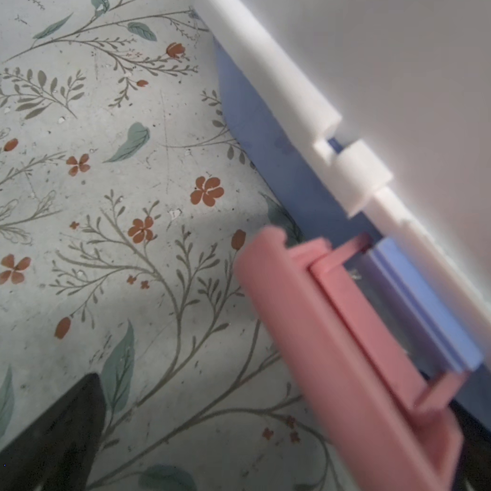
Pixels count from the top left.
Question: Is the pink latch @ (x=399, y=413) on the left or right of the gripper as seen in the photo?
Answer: right

